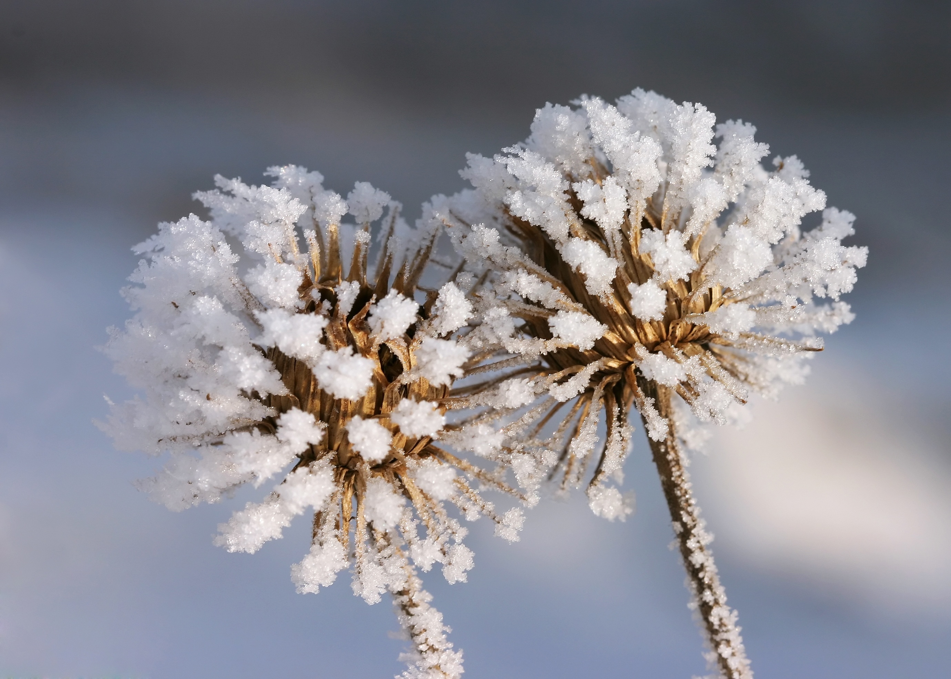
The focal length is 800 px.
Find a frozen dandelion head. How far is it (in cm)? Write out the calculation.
Location: (651, 263)
Opposite edges: (445, 221), (847, 306)
Apparent size = √((847 − 445)² + (306 − 221)²) = 411 px
True size ≈ 3.8 cm
Distance = focal length × true size / apparent size = 800 × 3.8 / 411 = 7.4 cm
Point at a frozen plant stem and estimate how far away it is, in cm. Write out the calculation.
Location: (695, 549)
Opposite edges: (647, 380), (735, 677)
Apparent size = √((735 − 647)² + (677 − 380)²) = 310 px
True size ≈ 3.2 cm
Distance = focal length × true size / apparent size = 800 × 3.2 / 310 = 8.3 cm
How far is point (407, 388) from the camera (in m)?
0.07
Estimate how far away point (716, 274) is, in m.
0.07
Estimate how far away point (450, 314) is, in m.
0.07
